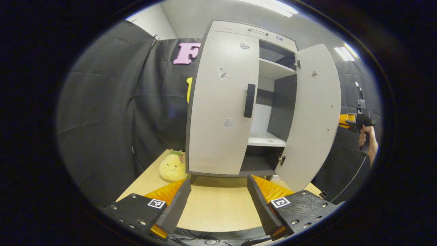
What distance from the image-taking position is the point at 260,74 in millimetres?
662

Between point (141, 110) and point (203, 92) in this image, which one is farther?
point (141, 110)

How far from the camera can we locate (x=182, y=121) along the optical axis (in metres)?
0.967

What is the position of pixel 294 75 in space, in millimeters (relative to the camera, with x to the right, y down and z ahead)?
(455, -334, 471)

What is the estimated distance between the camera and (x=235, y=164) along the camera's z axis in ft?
1.723

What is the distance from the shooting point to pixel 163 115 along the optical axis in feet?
3.041

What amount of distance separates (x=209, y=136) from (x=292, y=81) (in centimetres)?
60.2

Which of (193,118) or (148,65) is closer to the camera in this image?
(193,118)

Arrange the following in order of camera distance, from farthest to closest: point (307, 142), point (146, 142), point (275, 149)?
1. point (146, 142)
2. point (275, 149)
3. point (307, 142)

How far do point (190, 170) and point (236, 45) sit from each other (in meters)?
0.753

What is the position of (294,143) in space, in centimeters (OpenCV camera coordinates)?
(39.9, 11.4, 46.1)

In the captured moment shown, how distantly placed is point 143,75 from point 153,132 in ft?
2.188

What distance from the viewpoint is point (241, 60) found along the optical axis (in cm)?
41.0

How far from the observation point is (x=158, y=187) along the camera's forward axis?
0.465 meters

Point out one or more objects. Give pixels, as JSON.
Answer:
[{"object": "open door", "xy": [316, 114]}, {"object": "pale wood counter", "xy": [212, 208]}]

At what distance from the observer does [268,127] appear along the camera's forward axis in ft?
2.632

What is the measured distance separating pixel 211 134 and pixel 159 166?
398 mm

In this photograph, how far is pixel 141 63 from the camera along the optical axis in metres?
0.719
